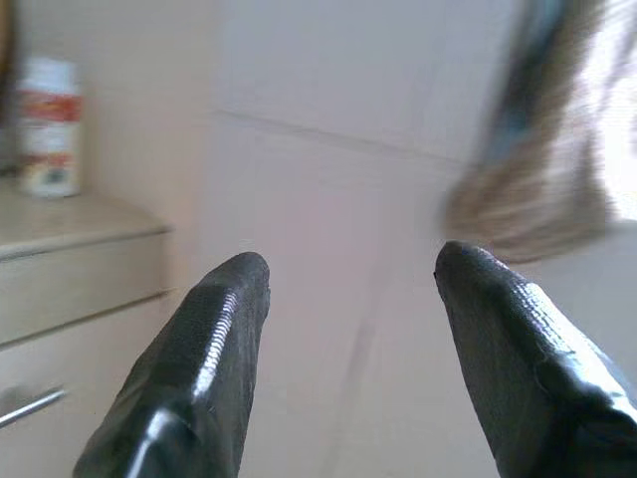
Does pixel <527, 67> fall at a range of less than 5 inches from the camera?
no
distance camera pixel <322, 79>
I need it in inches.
Pixel <322, 79> sits about 13.3 inches away.
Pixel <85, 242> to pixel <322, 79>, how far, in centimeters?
Looks like 25.5 centimeters.
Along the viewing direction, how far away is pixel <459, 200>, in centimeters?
Pixel <459, 200> sits about 28.8 centimeters away.
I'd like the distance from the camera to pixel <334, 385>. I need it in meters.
It's about 0.361 meters away.
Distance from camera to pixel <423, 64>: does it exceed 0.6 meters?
no
